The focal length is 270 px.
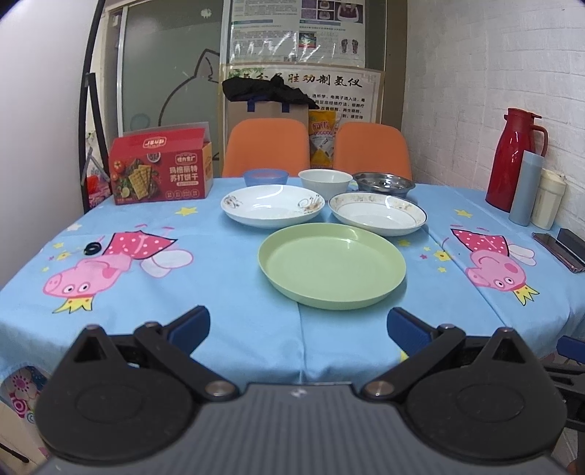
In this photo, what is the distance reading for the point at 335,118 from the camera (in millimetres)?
1449

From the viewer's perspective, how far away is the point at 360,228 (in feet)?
1.30

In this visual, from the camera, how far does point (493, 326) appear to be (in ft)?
0.77

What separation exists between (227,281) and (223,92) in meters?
1.35

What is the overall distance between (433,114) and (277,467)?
4.638ft

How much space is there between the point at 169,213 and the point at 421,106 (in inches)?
52.17

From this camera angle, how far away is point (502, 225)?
1.635 ft

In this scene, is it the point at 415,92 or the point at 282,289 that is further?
the point at 415,92

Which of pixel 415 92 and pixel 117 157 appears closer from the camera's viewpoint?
pixel 117 157

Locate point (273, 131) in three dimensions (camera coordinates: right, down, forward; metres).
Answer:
(-0.119, -0.463, 1.053)

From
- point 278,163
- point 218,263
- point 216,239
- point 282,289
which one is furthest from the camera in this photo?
point 278,163

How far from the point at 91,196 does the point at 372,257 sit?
1728 mm

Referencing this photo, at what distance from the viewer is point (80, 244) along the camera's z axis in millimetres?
347

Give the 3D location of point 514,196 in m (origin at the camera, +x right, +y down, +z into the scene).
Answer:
(0.529, -0.119, 0.522)

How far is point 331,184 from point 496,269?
1.107 ft

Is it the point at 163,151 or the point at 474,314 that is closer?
the point at 474,314

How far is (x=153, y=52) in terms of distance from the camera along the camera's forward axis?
1.18 metres

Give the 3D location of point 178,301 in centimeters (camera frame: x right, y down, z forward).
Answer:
(-13.1, 6.0, 26.1)

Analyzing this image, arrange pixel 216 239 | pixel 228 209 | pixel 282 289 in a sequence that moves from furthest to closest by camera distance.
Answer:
pixel 228 209, pixel 216 239, pixel 282 289

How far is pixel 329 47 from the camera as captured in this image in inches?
49.30

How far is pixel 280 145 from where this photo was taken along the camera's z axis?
3.470ft

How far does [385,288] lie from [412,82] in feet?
4.79

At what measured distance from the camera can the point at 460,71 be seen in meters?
0.82
